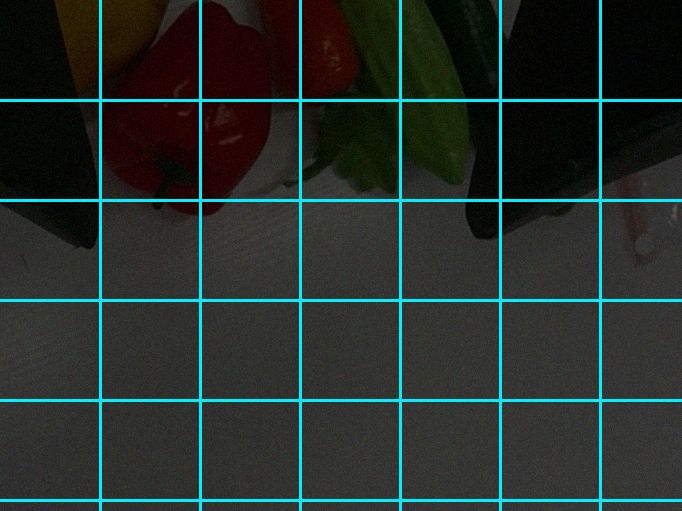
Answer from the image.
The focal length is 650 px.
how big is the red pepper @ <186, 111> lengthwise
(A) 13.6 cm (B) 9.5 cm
B
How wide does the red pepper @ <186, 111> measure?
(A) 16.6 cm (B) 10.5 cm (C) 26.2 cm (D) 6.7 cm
D
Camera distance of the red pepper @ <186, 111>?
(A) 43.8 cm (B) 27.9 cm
B
